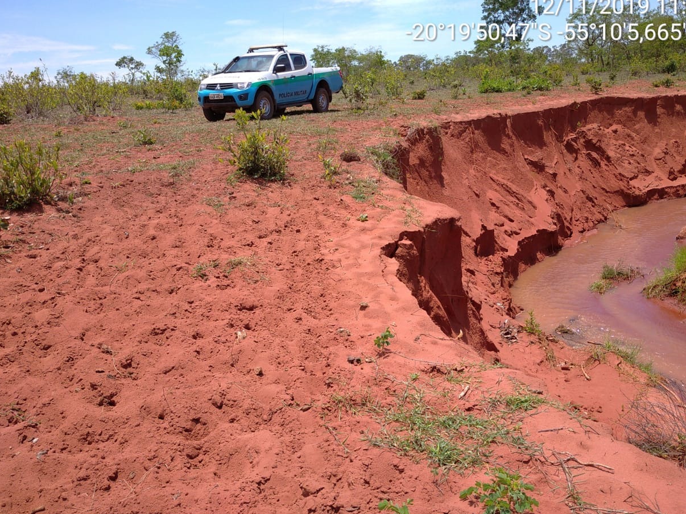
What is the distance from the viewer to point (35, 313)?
13.3ft

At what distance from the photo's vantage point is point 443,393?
3.38 m

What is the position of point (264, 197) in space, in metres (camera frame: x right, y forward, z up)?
(-0.95, 6.52, 0.72)

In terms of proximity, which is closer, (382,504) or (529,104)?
(382,504)

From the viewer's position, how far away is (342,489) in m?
2.71

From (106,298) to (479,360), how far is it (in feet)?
9.76

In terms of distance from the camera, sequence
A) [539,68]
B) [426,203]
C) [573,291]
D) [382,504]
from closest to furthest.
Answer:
1. [382,504]
2. [426,203]
3. [573,291]
4. [539,68]

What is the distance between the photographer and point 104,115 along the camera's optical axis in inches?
521

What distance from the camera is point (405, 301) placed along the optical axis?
4626mm

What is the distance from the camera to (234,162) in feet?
22.9

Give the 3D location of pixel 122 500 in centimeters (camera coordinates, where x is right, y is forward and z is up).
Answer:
(-110, 267, -121)

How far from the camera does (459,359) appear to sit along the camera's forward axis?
3862 mm

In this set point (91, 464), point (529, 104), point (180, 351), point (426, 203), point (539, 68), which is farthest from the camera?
point (539, 68)

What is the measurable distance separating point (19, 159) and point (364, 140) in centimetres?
508

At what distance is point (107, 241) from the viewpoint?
16.7 ft

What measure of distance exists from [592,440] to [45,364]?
11.4 feet

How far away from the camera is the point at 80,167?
6.93m

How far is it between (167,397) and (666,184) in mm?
14729

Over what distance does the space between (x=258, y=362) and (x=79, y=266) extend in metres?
2.01

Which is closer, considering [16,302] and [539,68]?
[16,302]

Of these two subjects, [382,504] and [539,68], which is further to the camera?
[539,68]

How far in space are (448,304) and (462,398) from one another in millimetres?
3222

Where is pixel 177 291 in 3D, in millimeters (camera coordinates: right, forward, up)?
(-1398, 4552, -289)
